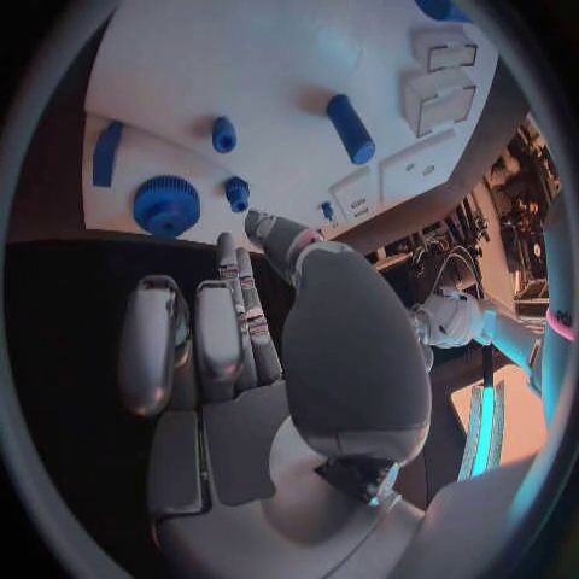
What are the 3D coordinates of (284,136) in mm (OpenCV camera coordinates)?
(-1, -86, 96)

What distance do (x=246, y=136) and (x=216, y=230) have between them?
0.120 metres

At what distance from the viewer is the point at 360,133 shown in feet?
0.227

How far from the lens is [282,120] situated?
82mm

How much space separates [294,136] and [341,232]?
0.259m

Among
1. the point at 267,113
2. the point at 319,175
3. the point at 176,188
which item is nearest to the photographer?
the point at 267,113

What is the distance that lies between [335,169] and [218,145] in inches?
4.95

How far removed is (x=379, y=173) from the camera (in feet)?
0.540

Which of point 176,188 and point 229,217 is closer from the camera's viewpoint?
point 176,188

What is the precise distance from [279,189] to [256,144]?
0.067 metres

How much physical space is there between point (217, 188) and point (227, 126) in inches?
2.74

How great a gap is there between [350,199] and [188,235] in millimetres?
215

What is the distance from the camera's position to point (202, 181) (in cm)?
11.6

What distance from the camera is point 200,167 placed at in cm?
10.3

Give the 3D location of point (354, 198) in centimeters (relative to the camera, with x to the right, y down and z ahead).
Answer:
(9.7, -10.2, 20.2)

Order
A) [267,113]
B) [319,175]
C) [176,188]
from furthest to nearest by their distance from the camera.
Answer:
[319,175]
[176,188]
[267,113]

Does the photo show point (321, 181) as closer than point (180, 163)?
No

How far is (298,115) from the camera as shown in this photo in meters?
0.081

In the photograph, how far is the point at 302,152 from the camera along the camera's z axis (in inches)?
4.57

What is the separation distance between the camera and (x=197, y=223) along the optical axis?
0.160 m

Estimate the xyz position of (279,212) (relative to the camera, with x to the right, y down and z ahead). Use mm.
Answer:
(-7, -80, 202)

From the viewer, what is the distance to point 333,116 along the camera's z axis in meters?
0.079

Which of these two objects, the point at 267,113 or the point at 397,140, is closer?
the point at 267,113
